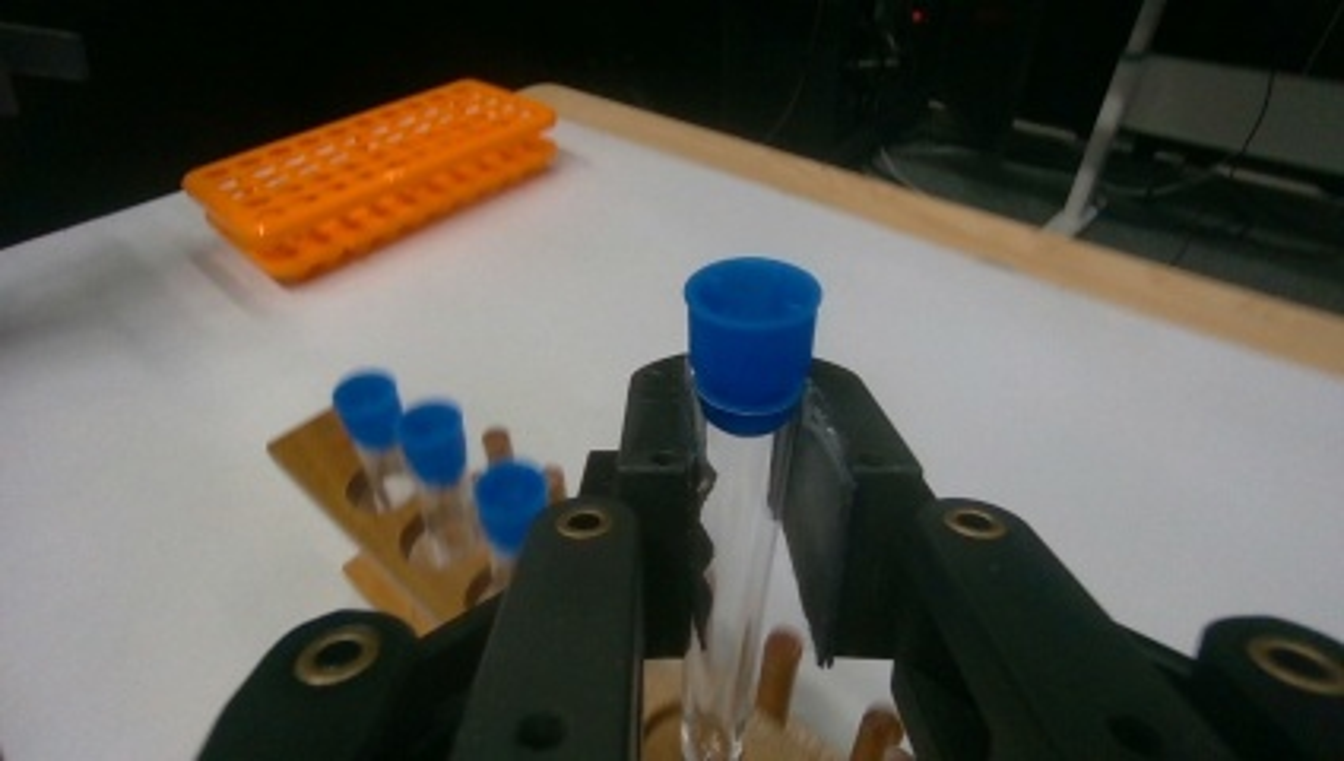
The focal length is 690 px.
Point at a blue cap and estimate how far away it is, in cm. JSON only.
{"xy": [752, 296], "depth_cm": 7.5}
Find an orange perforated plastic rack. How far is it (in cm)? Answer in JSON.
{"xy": [324, 195], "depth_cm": 44.2}
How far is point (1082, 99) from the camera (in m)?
1.876
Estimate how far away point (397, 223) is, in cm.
47.7
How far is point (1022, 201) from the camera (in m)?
1.771
